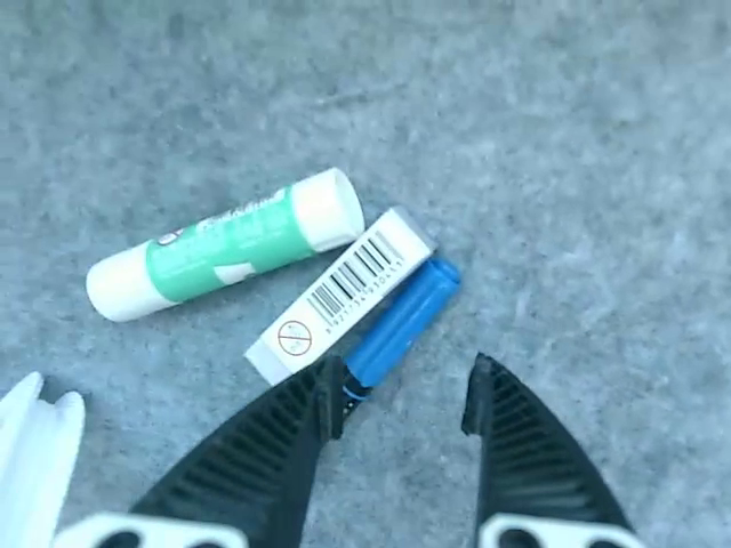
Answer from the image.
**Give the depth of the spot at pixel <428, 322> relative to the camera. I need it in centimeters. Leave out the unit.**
14.7

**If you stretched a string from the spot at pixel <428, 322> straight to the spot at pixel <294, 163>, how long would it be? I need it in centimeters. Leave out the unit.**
6.0

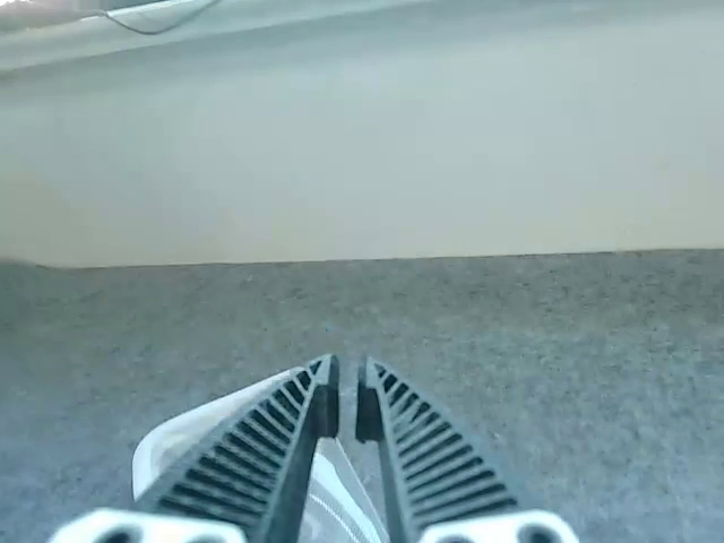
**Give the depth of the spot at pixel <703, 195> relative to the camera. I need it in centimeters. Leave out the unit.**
43.6

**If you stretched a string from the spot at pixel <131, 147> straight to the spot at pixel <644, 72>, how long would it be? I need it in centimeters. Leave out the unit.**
47.5

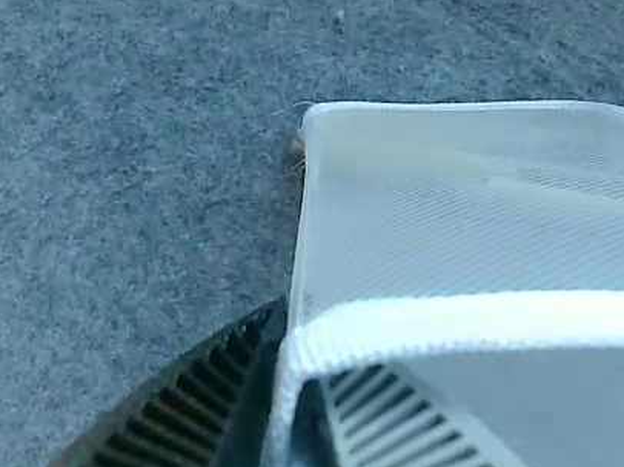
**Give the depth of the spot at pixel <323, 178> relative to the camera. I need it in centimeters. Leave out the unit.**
26.3

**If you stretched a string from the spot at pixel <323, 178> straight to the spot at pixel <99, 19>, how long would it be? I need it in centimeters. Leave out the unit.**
12.7

